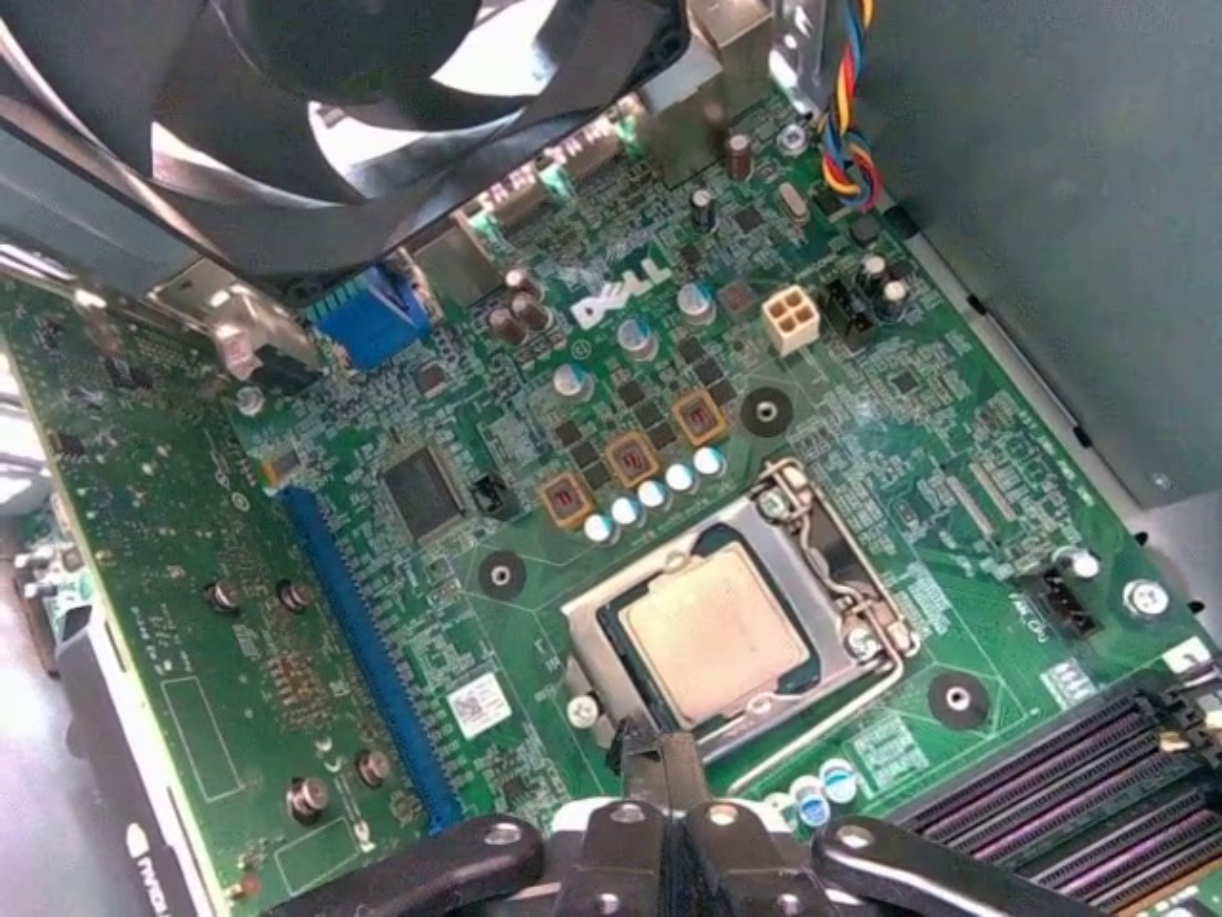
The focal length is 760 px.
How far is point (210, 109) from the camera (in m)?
0.116
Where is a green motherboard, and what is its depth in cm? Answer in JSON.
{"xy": [430, 457], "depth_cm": 19.8}
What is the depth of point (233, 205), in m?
0.131
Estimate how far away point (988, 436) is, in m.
0.174
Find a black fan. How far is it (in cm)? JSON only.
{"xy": [218, 71], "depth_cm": 11.1}
